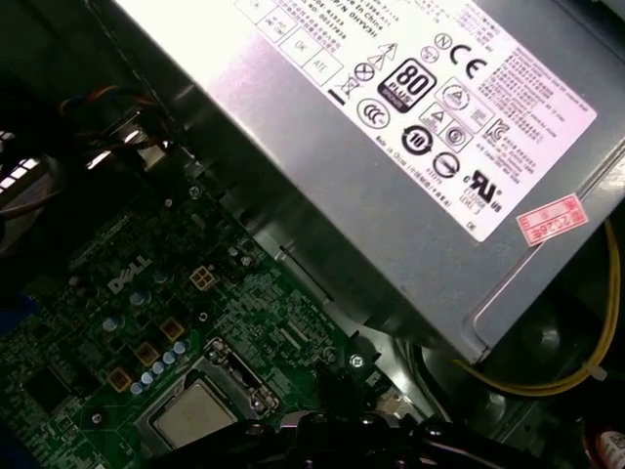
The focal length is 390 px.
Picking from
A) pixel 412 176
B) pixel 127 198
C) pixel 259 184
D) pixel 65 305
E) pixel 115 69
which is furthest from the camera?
pixel 65 305

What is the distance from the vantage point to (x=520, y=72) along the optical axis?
8.8 cm

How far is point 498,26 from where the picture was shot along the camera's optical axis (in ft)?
0.29

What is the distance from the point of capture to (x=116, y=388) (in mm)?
198

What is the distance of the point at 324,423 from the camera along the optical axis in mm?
101

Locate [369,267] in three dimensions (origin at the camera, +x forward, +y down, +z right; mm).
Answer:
(82, 6, 12)

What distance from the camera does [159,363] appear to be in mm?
201

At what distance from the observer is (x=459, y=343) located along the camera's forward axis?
0.08 m

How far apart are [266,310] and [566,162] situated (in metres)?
0.17

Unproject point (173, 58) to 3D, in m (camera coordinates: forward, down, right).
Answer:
(0.085, -0.040, -0.031)

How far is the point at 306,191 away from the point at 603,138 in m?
0.07

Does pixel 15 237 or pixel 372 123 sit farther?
pixel 15 237

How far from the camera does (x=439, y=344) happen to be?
0.284 ft

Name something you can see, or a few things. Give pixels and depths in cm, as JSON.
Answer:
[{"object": "power supply", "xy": [390, 147], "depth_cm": 8.4}]

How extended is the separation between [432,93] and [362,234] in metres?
0.04

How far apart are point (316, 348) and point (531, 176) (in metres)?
0.16

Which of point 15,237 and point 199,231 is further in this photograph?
point 199,231

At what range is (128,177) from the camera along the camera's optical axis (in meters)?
0.19
